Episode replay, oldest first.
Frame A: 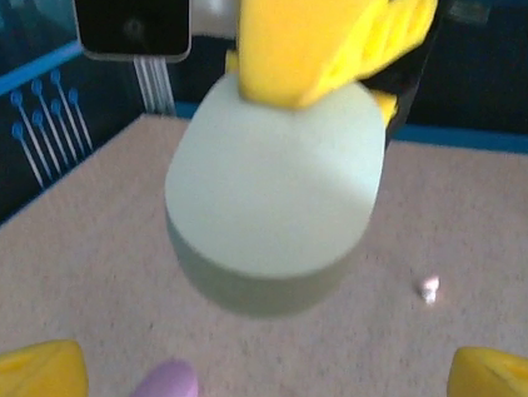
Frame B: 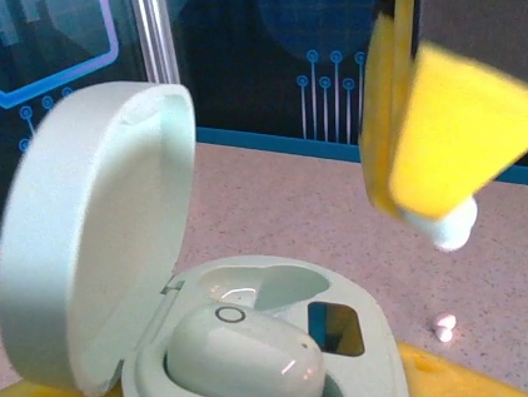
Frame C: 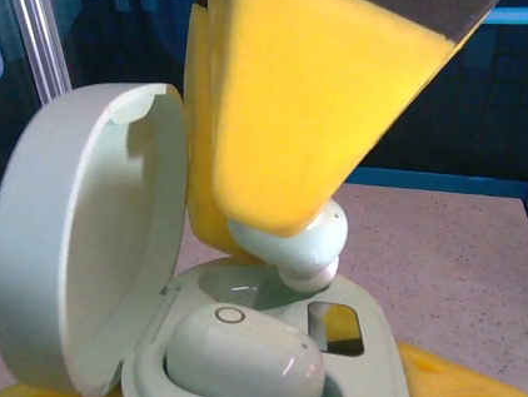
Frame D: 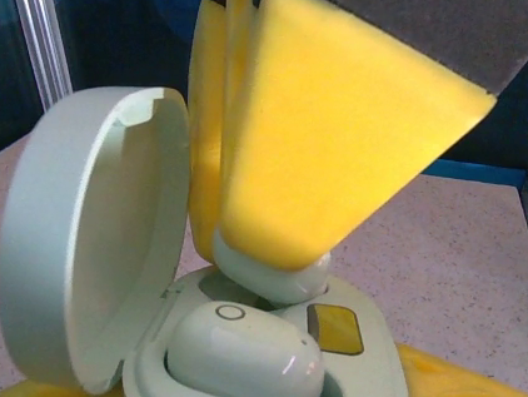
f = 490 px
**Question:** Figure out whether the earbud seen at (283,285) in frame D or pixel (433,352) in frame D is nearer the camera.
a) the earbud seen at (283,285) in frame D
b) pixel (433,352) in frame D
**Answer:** a)

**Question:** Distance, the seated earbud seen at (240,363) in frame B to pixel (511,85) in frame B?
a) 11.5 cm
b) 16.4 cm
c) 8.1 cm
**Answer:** c)

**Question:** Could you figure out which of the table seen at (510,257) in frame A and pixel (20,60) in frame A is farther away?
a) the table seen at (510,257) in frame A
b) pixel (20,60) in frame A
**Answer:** b)

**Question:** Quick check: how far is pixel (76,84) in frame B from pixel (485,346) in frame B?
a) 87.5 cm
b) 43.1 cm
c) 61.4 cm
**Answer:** c)

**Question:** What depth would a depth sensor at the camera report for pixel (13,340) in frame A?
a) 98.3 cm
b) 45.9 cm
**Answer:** b)

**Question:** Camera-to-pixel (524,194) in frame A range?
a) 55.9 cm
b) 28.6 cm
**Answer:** a)

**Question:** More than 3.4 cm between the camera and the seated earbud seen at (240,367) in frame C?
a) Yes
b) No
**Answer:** a)

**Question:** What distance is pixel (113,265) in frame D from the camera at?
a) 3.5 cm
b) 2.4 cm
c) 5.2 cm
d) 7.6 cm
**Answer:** d)

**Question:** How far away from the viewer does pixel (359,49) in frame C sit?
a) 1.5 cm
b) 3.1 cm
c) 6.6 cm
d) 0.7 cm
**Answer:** c)

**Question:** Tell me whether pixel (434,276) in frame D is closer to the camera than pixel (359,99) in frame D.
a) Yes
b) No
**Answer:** b)

